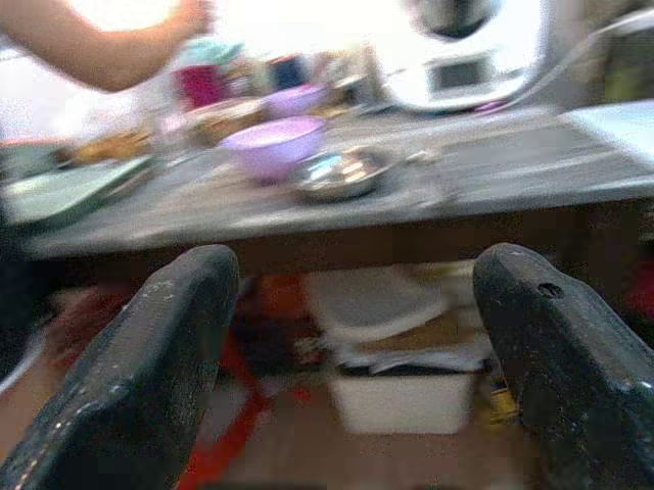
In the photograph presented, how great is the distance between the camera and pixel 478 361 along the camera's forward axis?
83.0 centimetres

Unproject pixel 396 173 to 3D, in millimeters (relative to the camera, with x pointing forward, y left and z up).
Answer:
(516, -82, 89)

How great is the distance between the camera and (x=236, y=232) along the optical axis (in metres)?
0.454

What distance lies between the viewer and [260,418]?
3.308ft

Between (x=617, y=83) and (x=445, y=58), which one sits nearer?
(x=445, y=58)

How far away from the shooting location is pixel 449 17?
0.731 meters

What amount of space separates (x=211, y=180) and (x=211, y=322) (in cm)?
58.8

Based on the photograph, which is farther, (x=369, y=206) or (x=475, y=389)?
(x=475, y=389)

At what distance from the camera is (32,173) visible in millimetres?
820

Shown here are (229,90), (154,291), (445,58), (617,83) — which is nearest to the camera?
(154,291)

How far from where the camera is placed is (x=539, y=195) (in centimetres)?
40.1

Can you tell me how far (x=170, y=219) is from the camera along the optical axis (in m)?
0.515

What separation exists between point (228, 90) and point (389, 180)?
0.665 meters

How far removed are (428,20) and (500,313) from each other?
31.54 inches

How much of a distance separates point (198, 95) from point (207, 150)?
0.151 m

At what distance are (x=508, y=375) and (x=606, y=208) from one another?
1.296ft

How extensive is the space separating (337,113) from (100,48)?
49.6cm

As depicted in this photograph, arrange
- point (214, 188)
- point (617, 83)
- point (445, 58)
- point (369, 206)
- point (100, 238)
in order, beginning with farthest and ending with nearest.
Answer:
point (617, 83), point (445, 58), point (214, 188), point (100, 238), point (369, 206)

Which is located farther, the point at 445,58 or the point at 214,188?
the point at 445,58

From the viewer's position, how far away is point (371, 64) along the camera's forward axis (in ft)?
2.674

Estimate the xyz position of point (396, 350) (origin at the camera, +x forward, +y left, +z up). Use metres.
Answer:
(0.847, -0.134, -0.216)

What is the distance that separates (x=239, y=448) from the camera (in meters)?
0.940

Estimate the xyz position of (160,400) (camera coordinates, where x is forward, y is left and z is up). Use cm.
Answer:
(6.2, 2.5, -2.3)
